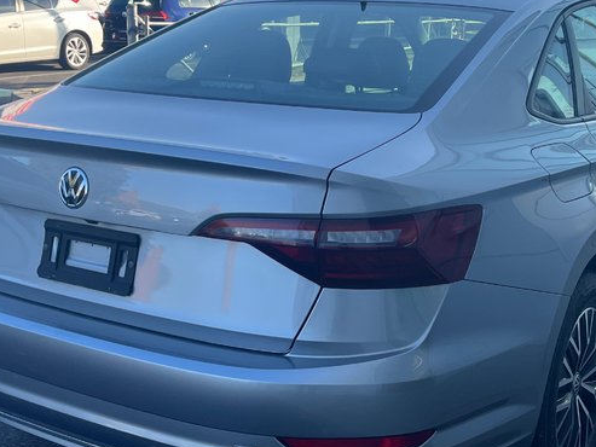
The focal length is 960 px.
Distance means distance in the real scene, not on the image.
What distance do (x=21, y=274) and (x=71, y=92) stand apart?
743mm

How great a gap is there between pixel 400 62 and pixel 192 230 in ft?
3.54

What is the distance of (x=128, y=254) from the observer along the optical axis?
8.69 ft

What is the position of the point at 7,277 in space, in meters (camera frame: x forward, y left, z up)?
(2.95, 0.86, -0.16)

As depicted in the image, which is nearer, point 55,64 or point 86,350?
point 86,350

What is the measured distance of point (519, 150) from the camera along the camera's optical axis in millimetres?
2880

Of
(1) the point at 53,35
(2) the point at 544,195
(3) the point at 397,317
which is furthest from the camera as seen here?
(1) the point at 53,35

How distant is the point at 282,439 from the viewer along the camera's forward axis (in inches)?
96.6

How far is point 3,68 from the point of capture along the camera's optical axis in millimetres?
17525

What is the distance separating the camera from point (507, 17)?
3323mm

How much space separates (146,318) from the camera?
2604mm

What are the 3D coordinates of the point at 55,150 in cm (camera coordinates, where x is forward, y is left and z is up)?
(280, 69, 21)

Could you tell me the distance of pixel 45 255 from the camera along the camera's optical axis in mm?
2841

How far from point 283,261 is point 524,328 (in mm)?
802

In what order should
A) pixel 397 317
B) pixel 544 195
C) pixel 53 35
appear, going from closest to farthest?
pixel 397 317 < pixel 544 195 < pixel 53 35

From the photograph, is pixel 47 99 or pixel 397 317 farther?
pixel 47 99

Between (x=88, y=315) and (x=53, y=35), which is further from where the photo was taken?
(x=53, y=35)

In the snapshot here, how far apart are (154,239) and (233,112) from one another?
1.70 ft

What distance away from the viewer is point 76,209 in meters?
2.72

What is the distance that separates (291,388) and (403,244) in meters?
0.45

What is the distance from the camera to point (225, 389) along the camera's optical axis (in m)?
2.43

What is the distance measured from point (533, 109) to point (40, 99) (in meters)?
1.65

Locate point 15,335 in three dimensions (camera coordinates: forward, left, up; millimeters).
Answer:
(2840, 806, -319)
